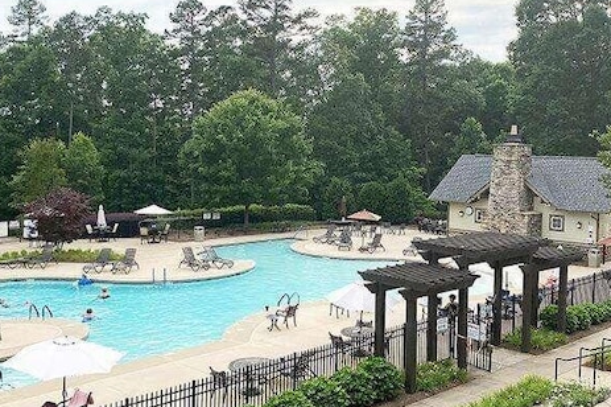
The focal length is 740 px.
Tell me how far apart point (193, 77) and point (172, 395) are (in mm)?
49125

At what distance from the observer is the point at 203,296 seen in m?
27.9

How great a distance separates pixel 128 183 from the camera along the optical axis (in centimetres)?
5242

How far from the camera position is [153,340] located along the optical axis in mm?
21588

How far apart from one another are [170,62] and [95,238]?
63.1 ft

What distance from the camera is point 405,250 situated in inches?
1476

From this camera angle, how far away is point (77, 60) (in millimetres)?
62646

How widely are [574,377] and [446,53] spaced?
50.8 metres

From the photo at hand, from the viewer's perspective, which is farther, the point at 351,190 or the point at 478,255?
the point at 351,190

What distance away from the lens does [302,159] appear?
4794 cm

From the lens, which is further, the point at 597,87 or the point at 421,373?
the point at 597,87

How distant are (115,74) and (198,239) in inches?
730

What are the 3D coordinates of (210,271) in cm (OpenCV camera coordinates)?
(-408, 292, 3158)

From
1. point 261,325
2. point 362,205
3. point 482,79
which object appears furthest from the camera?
point 482,79

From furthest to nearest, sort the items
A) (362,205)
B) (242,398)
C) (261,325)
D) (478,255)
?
(362,205), (261,325), (478,255), (242,398)

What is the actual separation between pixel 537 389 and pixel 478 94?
5199 centimetres

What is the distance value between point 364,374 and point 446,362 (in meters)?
3.10

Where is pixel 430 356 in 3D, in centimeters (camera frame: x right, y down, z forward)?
(293, 356, 1743)

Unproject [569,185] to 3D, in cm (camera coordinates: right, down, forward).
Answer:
(1403, -95, 3997)

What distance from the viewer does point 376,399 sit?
48.9 ft

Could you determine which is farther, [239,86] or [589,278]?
[239,86]

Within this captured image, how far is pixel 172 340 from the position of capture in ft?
70.9

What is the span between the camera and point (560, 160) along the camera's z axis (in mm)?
41785
